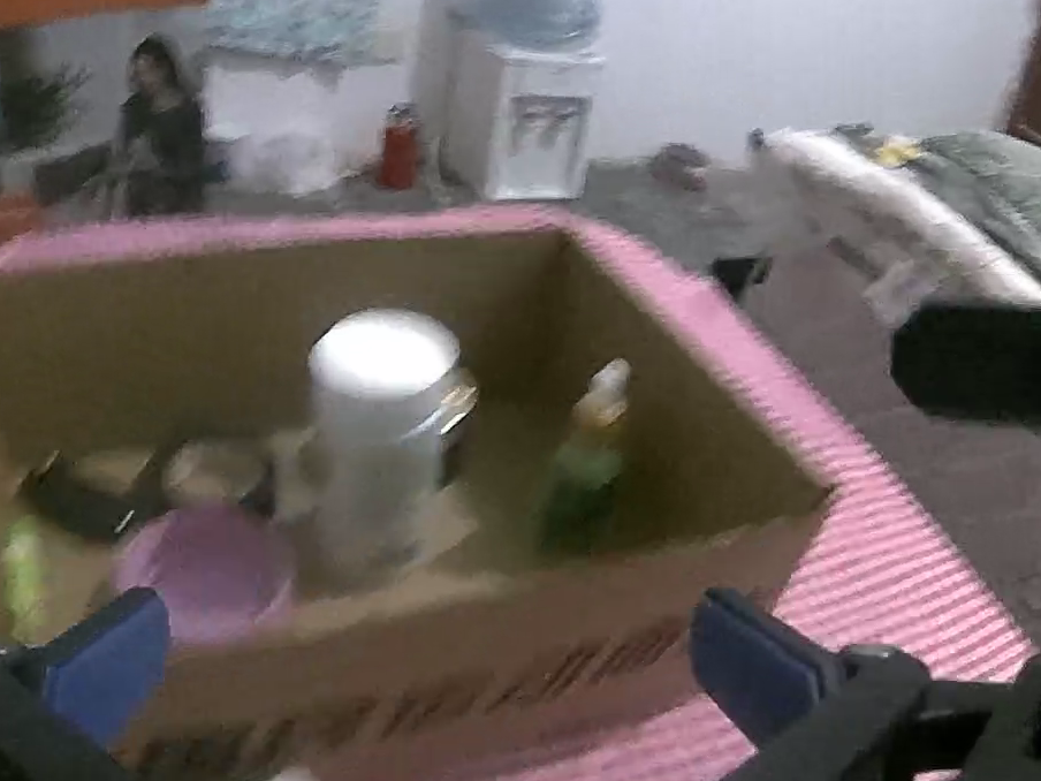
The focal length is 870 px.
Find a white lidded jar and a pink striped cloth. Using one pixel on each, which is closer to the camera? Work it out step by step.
White lidded jar: pixel (375, 442), depth ~ 32.0 cm
Pink striped cloth: pixel (883, 592), depth ~ 39.7 cm
Comparison: 32.0 < 39.7
Closer to the camera: white lidded jar
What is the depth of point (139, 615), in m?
0.124
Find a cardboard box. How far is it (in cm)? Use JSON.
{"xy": [675, 349], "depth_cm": 36.7}
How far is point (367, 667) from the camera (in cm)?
23.8
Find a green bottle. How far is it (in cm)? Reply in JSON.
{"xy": [584, 477], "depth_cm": 36.8}
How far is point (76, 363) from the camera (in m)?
0.378
